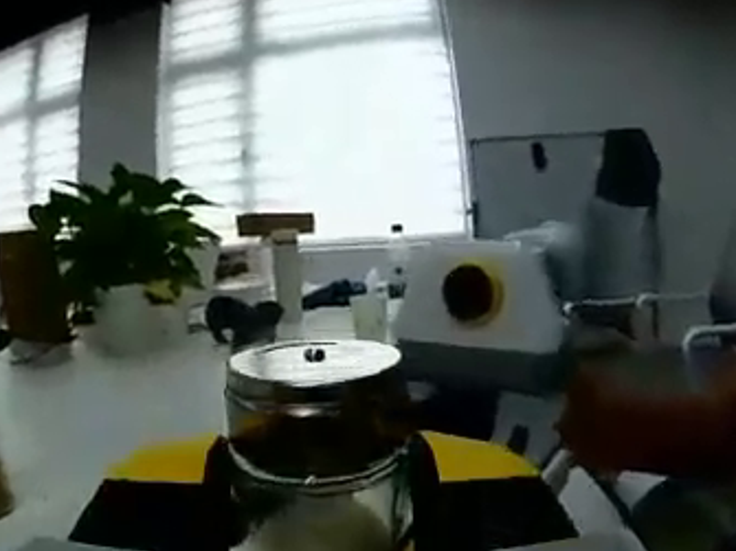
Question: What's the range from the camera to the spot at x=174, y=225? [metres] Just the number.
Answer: 0.81

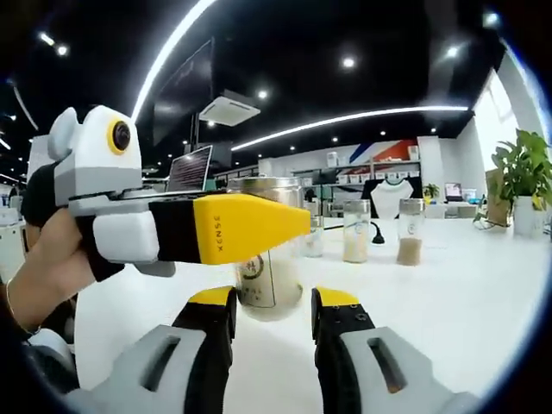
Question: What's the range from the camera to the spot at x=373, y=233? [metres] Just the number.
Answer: 0.57

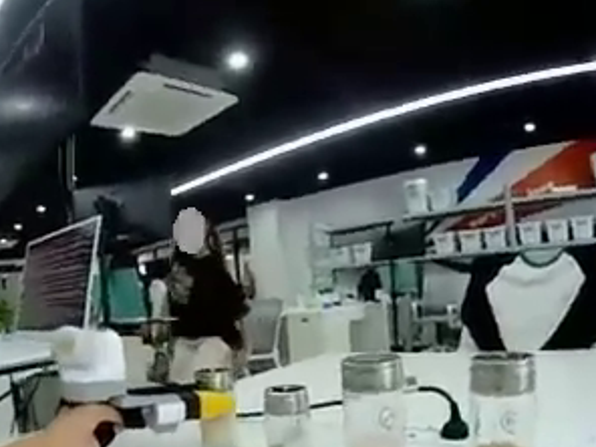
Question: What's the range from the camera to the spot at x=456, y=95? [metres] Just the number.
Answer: 3.61

